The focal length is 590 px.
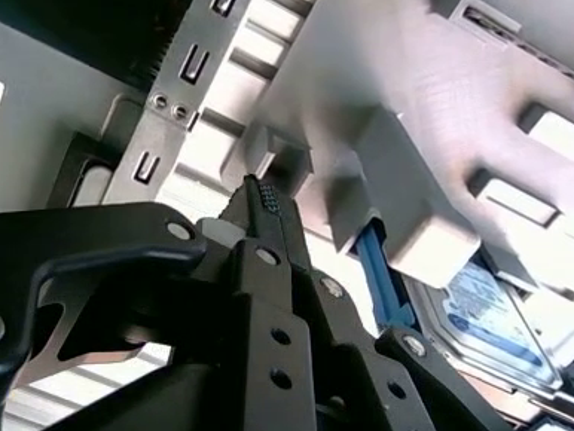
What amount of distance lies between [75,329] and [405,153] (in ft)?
0.749

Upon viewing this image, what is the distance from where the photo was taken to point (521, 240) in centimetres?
40.6

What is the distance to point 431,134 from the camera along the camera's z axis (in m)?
0.369

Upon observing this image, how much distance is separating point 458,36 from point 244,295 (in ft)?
0.938

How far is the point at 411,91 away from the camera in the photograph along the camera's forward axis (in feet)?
1.167

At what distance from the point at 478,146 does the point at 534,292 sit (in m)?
0.097

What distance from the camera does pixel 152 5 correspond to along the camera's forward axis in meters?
0.303

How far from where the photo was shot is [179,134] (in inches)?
7.31

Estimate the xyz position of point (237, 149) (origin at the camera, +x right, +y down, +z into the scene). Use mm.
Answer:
(-31, -41, 368)

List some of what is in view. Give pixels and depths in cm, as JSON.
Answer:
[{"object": "disk", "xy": [495, 323], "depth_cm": 31.7}]

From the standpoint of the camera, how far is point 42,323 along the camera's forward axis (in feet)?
0.300

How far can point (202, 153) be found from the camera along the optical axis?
371 millimetres

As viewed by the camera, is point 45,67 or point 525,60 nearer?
point 45,67

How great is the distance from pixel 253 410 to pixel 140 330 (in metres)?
0.042

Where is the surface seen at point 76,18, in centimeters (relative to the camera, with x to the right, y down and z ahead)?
(-8.1, -7.5, 22.2)

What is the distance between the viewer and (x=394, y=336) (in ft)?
0.381

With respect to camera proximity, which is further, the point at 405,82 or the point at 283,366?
the point at 405,82

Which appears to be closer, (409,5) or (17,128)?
(17,128)
